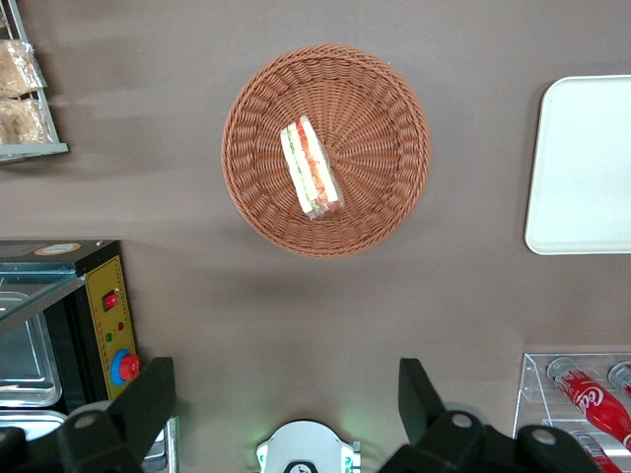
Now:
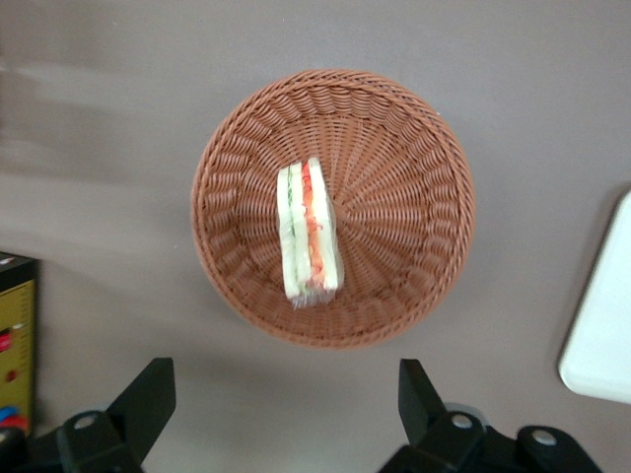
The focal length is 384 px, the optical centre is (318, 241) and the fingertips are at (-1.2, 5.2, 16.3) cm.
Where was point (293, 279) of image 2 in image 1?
[306, 200]
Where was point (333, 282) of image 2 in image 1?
[334, 197]
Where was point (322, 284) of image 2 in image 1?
[327, 199]
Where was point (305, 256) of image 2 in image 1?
[311, 183]
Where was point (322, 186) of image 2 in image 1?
[314, 135]
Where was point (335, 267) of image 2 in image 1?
[334, 188]
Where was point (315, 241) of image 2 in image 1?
[316, 172]
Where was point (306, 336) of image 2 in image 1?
[326, 249]
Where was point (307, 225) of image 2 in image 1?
[308, 163]
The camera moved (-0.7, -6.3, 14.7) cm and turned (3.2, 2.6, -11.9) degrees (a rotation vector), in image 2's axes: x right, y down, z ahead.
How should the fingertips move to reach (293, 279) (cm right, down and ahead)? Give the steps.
Match in image 1: (306, 200)
Lens distortion: small
With the camera's turn undone = (306, 200) rotated by (-3.2, -2.6, 11.9) degrees = (295, 218)
Parallax in y = 218 − 279 = -61 px
Pixels from centre = 218 − 241 = -23 px
Depth = (focal length × move down − pixels from centre × move ahead) / parallax = (384 × (-6.3) − (-23) × 14.7) / (-61) = (-2419.2 − (-338.1)) / (-61) = -2081.1 / (-61) = 34.1 cm
Right of the camera = (x − centre x) × depth / focal length = (293 − 318) × 34.1 / 384 = -2.2 cm
Down from the camera = (y − centre y) × depth / focal length = (279 − 241) × 34.1 / 384 = 3.4 cm
Offset = (right, down, depth) − fingertips = (-2.2, 3.4, 34.1) − (-1.2, 5.2, 16.3) = (-1.0, -1.8, 17.8) cm
If I closed now, would that point be between the fingertips? no
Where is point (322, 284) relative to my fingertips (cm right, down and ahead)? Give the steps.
Match in image 1: (327, 199)
Lens distortion: small
With the camera's turn undone = (327, 199) rotated by (-3.2, -2.6, 11.9) degrees = (316, 221)
Parallax in y = 221 − 284 = -63 px
Pixels from centre = 221 − 241 = -20 px
Depth = (focal length × move down − pixels from centre × move ahead) / parallax = (384 × (-6.3) − (-20) × 14.7) / (-63) = (-2419.2 − (-294)) / (-63) = -2125.2 / (-63) = 33.7 cm
Right of the camera = (x − centre x) × depth / focal length = (322 − 318) × 33.7 / 384 = 0.4 cm
Down from the camera = (y − centre y) × depth / focal length = (284 − 241) × 33.7 / 384 = 3.8 cm
Offset = (right, down, depth) − fingertips = (0.4, 3.8, 33.7) − (-1.2, 5.2, 16.3) = (1.6, -1.4, 17.4) cm
If I closed now, would that point be between the fingertips? no
